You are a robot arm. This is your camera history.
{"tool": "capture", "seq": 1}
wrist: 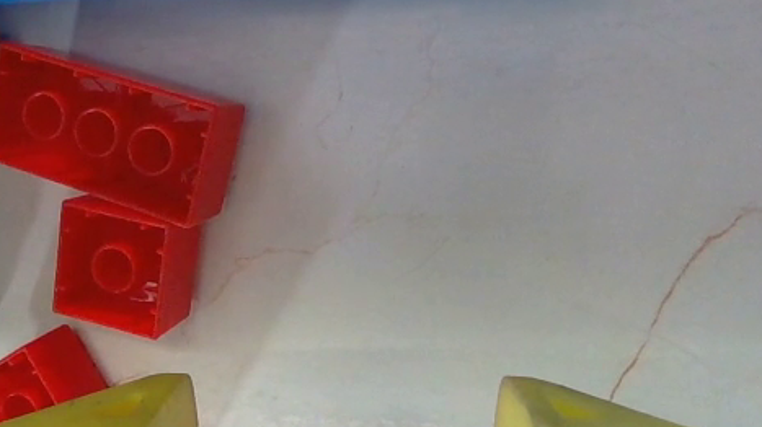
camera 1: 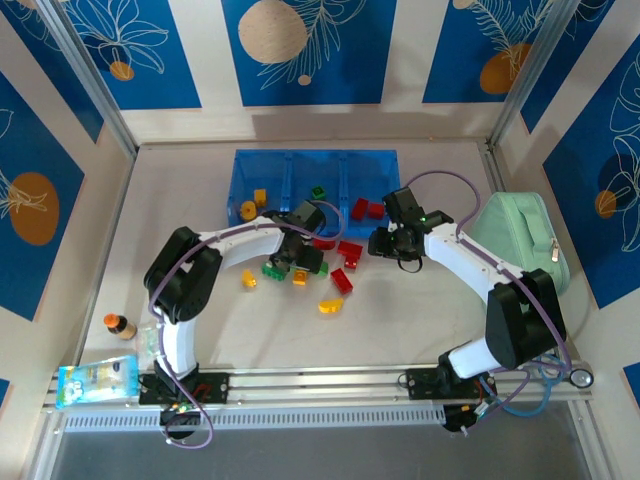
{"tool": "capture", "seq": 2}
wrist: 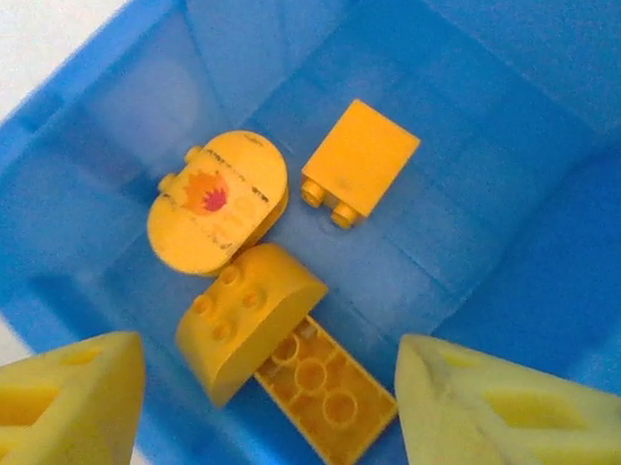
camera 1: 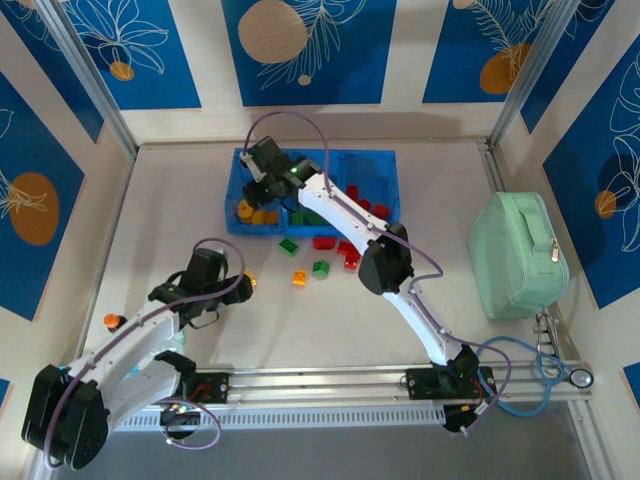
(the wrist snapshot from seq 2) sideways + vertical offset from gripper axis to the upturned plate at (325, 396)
right: 2.0 centimetres / down: 8.2 centimetres
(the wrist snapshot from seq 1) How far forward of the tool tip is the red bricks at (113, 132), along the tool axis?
8.3 centimetres
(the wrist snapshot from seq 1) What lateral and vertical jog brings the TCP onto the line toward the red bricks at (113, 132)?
left: 6.0 centimetres / up: 0.9 centimetres
